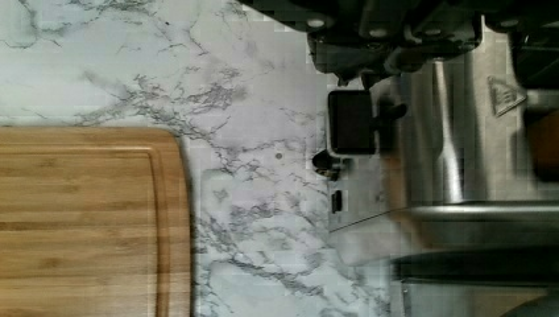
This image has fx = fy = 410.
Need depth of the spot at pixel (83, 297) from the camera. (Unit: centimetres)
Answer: 31.4
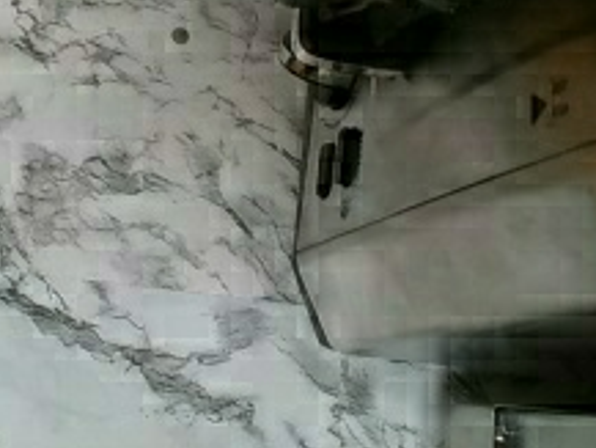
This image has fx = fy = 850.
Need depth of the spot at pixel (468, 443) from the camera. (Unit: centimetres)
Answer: 23.9
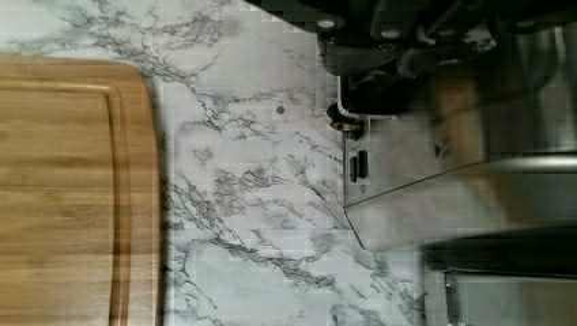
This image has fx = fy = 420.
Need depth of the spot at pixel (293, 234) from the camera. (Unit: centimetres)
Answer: 28.6
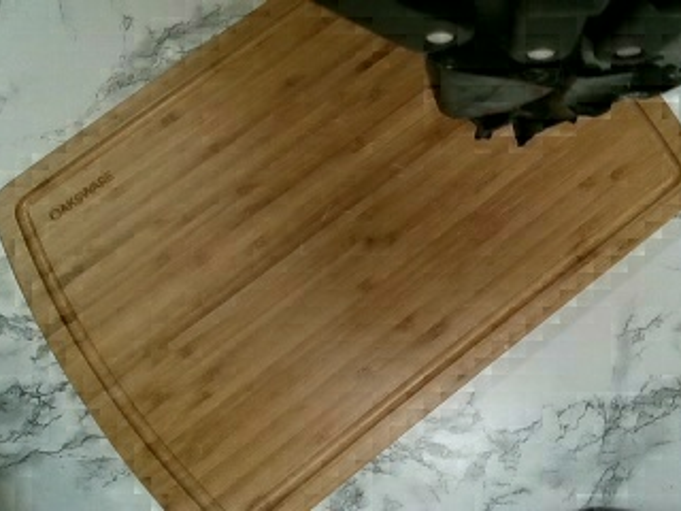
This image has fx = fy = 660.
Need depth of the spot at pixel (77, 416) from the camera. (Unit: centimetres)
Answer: 43.6
